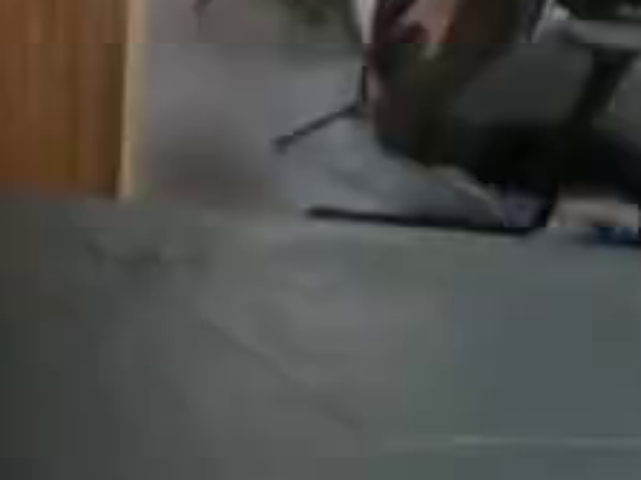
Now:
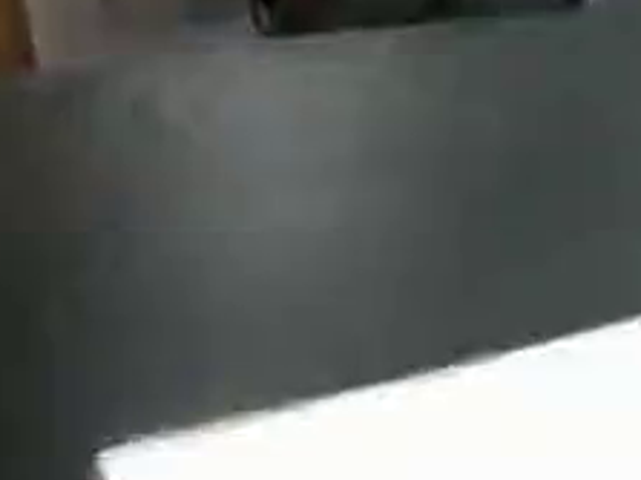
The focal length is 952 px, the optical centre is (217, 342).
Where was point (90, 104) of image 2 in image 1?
[208, 279]
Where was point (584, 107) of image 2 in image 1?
out of view
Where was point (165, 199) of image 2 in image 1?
out of view
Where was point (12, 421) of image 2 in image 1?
out of view
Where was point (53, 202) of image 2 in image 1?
out of view
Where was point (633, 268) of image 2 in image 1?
out of view
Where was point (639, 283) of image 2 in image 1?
out of view
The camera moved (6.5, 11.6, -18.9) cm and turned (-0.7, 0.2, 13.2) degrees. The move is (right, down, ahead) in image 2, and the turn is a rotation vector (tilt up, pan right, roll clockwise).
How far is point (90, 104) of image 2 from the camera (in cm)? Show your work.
Match in image 1: (208, 279)
Lens distortion: small
Without the rotation = (208, 279) rotated by (0.7, -0.2, -13.2) degrees = (189, 272)
Disparity in y = 272 − 104 = 168 px
Pixels from centre = 272 − 342 = -70 px
Depth = (focal length × move down − pixels from centre × move ahead) / disparity = (952 × 11.6 − (-70) × (-18.9)) / 168 = (11043.2 − 1323) / 168 = 9720.2 / 168 = 57.9 cm
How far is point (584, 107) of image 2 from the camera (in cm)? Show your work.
Match in image 1: out of view, so can't triangulate
Estimated depth ≈ 53.1 cm
